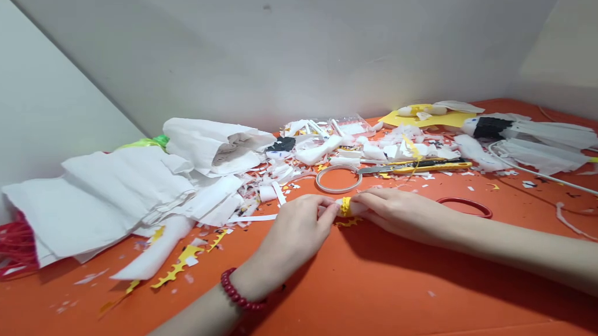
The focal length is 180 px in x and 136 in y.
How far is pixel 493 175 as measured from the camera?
0.24m

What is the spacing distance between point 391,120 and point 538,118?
0.31m

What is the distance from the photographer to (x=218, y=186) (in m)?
0.35

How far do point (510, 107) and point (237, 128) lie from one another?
65.5 centimetres

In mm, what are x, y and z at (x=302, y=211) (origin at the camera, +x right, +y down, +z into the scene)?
(5, 58, 185)

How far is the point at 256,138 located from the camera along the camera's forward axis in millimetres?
471

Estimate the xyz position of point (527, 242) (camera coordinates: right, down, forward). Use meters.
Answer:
(0.188, 0.083, 0.123)

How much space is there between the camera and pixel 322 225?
0.638 ft

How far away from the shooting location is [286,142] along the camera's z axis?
0.46 meters

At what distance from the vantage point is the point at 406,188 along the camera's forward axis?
27.0cm

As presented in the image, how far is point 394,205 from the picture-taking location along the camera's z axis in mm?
169

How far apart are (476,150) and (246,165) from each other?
0.44 metres

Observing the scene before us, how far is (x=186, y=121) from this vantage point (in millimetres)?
454

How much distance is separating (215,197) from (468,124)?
0.51 meters

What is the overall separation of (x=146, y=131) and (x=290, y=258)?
693 millimetres

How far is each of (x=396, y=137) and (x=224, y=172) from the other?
385 millimetres

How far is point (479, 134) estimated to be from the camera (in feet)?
0.98

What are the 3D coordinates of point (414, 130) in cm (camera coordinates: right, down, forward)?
(27.1, -11.6, 38.8)
